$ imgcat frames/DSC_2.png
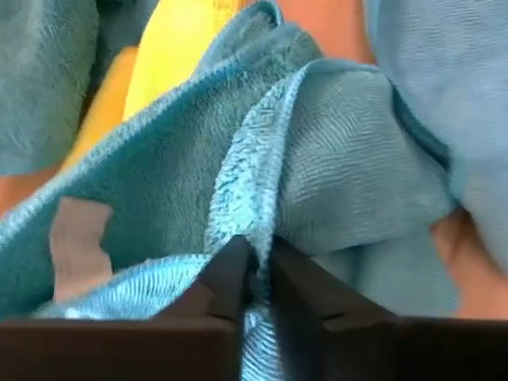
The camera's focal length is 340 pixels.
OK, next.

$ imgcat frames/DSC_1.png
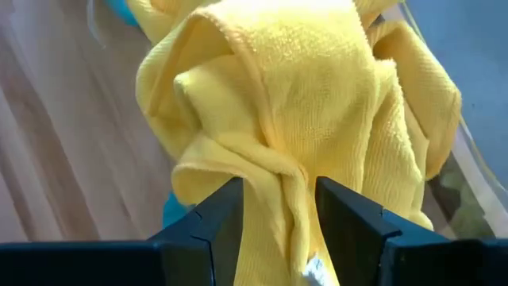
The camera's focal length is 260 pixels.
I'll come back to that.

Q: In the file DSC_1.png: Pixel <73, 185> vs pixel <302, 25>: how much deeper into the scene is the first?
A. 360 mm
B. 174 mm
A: B. 174 mm
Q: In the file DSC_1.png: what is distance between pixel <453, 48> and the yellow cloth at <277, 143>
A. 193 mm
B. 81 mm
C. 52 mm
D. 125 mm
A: A. 193 mm
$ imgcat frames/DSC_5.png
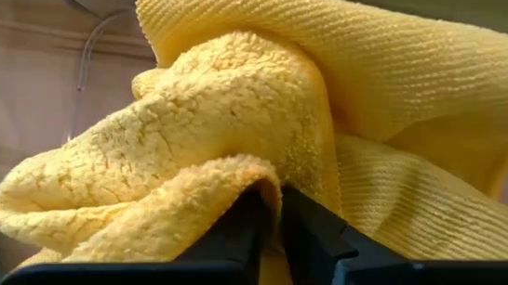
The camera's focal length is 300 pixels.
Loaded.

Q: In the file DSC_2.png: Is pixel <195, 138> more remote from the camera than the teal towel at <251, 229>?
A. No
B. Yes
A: B. Yes
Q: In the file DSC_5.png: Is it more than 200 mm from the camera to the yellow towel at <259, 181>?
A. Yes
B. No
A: B. No
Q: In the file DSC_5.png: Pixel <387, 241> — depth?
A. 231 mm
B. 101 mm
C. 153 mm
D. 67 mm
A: B. 101 mm
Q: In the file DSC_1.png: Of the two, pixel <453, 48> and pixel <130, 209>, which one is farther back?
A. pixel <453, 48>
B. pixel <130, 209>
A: B. pixel <130, 209>
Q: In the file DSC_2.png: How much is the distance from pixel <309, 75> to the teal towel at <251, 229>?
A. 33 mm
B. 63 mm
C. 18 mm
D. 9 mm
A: B. 63 mm
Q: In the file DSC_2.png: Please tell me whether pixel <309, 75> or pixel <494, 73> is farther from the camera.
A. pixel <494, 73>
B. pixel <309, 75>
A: A. pixel <494, 73>
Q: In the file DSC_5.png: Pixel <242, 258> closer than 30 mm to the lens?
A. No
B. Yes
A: A. No
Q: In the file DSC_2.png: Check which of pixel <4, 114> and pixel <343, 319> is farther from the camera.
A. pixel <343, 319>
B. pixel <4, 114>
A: B. pixel <4, 114>
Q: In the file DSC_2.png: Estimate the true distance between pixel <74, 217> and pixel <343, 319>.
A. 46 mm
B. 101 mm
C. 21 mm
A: B. 101 mm
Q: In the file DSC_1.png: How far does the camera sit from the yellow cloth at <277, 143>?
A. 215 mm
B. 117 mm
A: B. 117 mm
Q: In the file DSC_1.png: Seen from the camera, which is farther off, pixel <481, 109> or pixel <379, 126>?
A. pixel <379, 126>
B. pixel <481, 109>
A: B. pixel <481, 109>
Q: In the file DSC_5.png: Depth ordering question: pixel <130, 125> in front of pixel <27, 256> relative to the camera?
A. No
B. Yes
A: B. Yes
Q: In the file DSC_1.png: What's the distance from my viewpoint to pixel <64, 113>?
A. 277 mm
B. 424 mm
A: A. 277 mm
